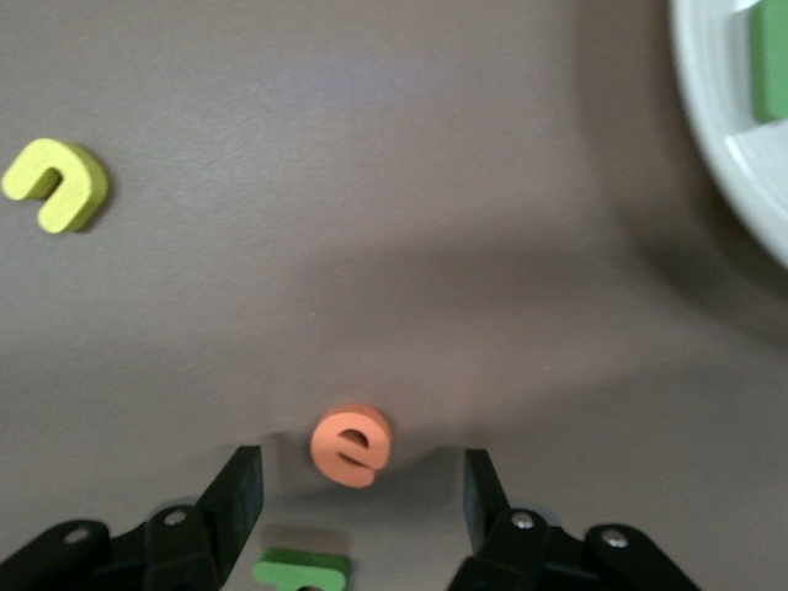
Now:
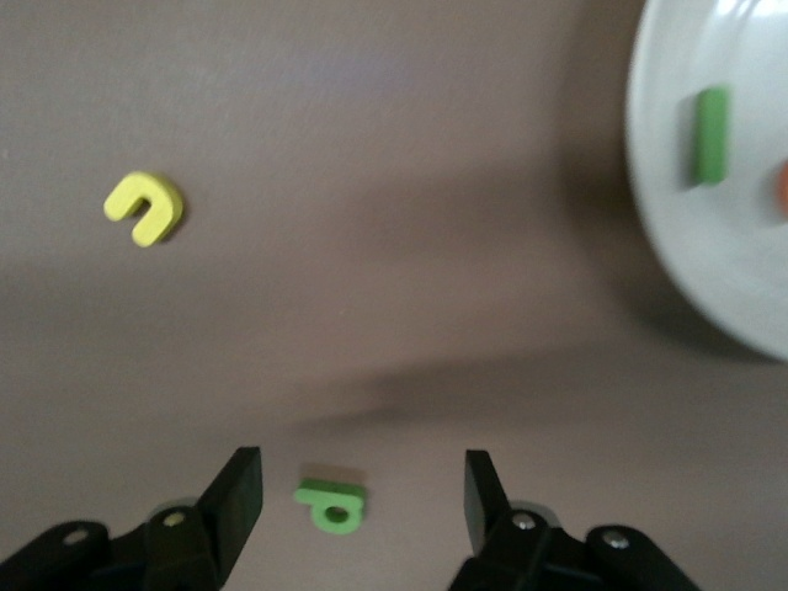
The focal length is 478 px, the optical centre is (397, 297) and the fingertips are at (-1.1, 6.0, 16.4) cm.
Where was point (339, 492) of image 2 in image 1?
[314, 565]
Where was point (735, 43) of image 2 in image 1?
out of view
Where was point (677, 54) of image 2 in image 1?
out of view
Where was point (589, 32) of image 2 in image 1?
out of view
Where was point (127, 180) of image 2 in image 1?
[32, 147]
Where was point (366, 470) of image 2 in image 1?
[350, 534]
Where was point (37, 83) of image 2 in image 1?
out of view
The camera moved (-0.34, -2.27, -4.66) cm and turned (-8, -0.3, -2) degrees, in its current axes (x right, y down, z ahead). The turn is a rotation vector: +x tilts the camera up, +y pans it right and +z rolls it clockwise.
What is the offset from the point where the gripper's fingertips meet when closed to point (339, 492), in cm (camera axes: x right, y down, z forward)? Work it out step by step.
Same point in image 1: (314, 565)
Lens distortion: small
Corrected for the turn = (314, 565) rotated by (8, 0.3, 2) degrees = (314, 480)
Disparity in x = 314 - 339 = -25 px
Pixels from centre = 314 - 397 = -83 px
Depth = (focal length × move right - pixels from centre × move ahead) / disparity = (478 × (-0.34) - (-83) × (-4.66)) / (-25) = (-162.52 - 386.78) / (-25) = -549.3 / (-25) = 22.0 cm
Right of the camera = (x - centre x) × depth / focal length = (339 - 397) × 22.0 / 478 = -2.7 cm
Down from the camera = (y - centre y) × depth / focal length = (492 - 297) × 22.0 / 478 = 9.0 cm
From the fingertips = (right, down, depth) - fingertips = (-2.7, 9.0, 22.0) - (-1.1, 6.0, 16.4) = (-1.6, 3.0, 5.6) cm
Would the fingertips close on that exact spot? no
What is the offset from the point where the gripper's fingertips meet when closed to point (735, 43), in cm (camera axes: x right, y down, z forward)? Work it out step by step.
Same point in image 1: out of view, so can't triangulate
Estimated depth ≈ 15.5 cm
Right of the camera ≈ 11.1 cm
Down from the camera ≈ -8.3 cm
From the fingertips = (right, down, depth) - fingertips = (11.1, -8.3, 15.5) - (-1.1, 6.0, 16.4) = (12.2, -14.3, -0.9) cm
Would the fingertips close on that exact spot? no
